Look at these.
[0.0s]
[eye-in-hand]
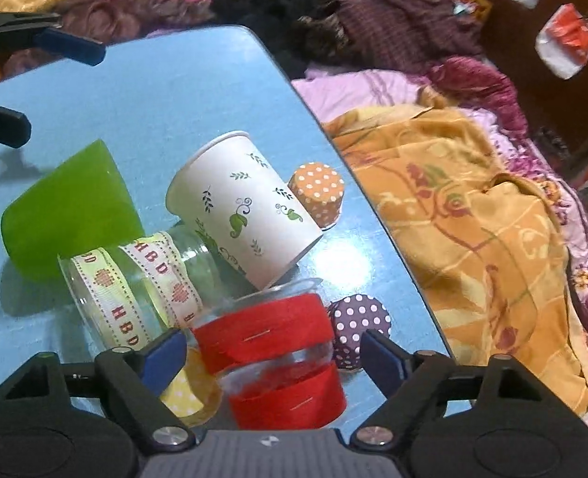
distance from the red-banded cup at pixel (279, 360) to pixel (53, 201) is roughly 0.151m
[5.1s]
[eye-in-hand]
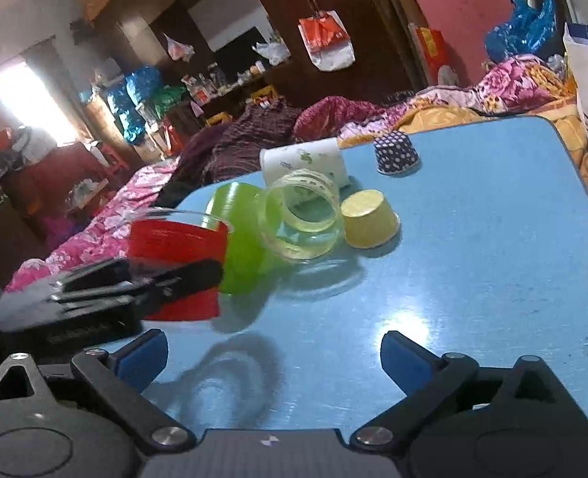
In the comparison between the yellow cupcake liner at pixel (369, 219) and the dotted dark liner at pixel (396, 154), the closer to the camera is the yellow cupcake liner.
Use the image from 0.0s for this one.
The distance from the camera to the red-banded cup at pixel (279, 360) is 0.148m.
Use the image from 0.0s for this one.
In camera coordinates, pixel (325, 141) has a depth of 0.317m.
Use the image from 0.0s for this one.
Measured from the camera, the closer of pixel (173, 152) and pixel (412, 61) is pixel (173, 152).
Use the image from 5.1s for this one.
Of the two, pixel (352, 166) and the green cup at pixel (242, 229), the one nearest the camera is the green cup at pixel (242, 229).
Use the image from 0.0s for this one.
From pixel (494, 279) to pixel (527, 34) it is 2.108m.
